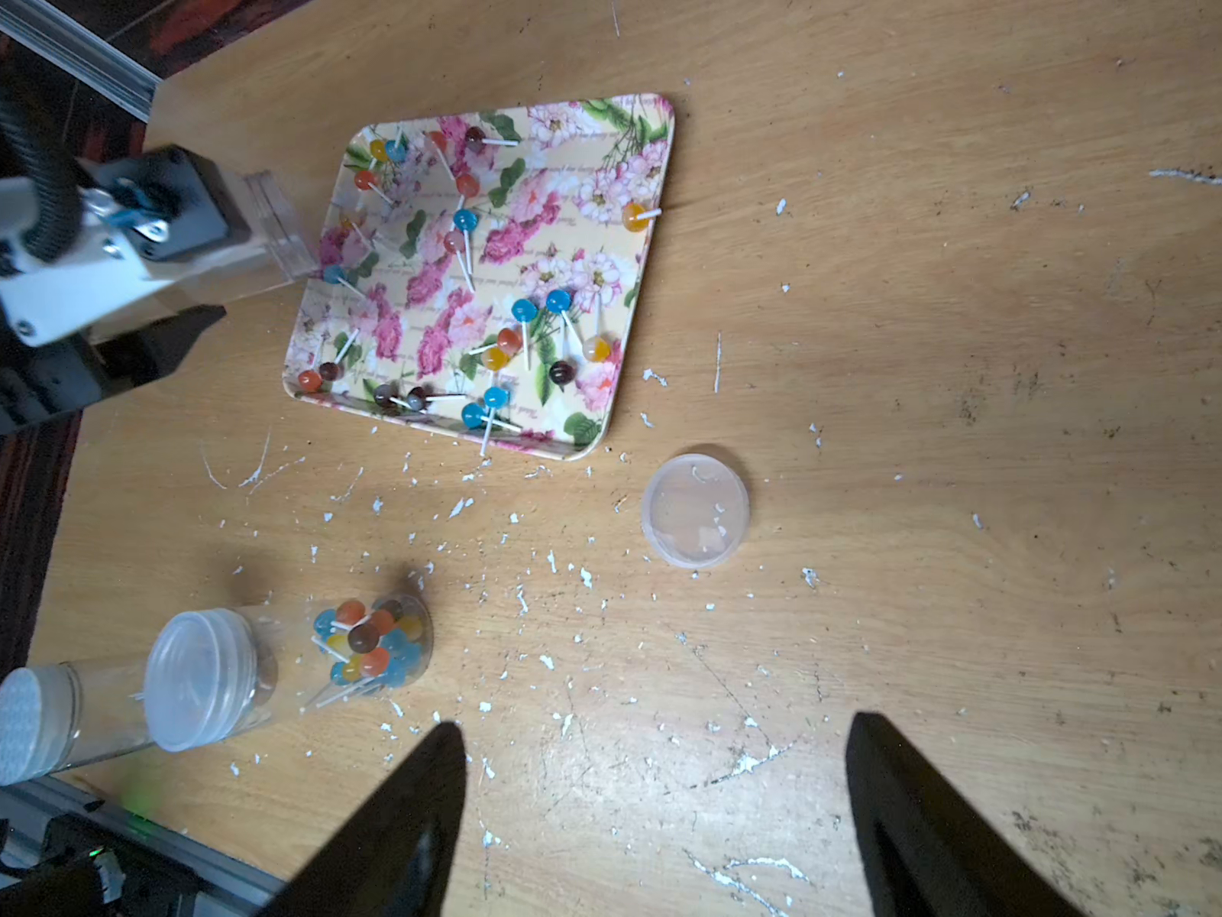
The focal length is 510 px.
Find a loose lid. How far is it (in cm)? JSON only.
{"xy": [696, 510], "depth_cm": 26.8}
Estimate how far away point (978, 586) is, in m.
0.217
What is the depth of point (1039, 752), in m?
0.200
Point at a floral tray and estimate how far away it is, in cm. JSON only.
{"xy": [579, 261], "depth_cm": 32.4}
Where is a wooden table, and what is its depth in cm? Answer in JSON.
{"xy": [1016, 397], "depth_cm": 22.3}
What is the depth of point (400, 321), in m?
0.378
